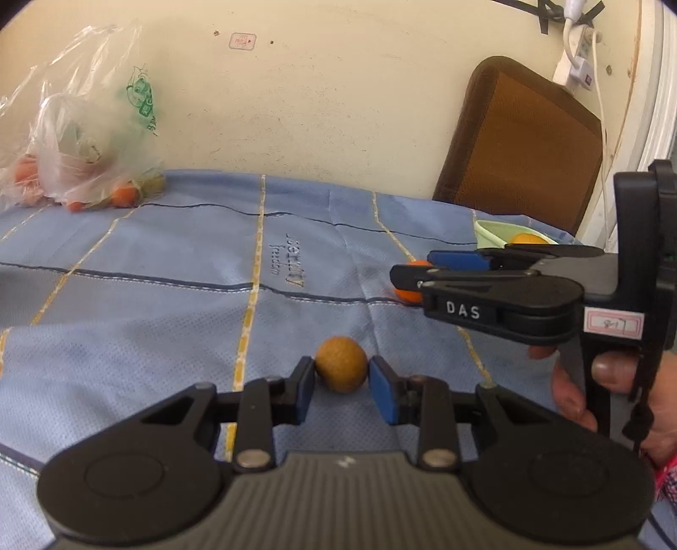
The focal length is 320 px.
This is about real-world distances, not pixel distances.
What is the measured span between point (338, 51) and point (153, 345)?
0.405 metres

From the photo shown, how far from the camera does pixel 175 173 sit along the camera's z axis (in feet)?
1.228

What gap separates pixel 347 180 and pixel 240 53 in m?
0.246

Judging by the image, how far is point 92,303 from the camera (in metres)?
0.162

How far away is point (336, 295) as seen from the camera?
0.240 metres

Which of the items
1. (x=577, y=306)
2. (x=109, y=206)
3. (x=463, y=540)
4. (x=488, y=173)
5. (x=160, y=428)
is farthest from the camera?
(x=488, y=173)

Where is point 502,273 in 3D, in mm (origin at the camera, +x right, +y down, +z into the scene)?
(87, -10, 160)

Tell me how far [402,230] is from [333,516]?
39.7 cm

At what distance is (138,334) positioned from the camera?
14.9 cm

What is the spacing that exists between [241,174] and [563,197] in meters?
0.586

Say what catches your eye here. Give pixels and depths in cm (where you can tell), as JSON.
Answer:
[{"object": "plastic bag", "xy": [84, 139]}, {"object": "round brown kiwi", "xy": [340, 364], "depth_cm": 14.7}, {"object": "blue tablecloth", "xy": [169, 296], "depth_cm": 19.1}, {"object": "basket", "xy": [491, 230]}]

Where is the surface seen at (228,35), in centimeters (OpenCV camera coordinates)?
(-15.4, -33.5, 28.8)

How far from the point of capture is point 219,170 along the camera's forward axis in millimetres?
399

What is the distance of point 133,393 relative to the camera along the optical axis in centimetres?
12.6

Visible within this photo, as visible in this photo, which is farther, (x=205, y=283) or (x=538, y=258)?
(x=205, y=283)

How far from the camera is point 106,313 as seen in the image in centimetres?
15.9

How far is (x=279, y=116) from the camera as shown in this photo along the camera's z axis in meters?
0.374

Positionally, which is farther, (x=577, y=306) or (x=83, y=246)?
(x=83, y=246)
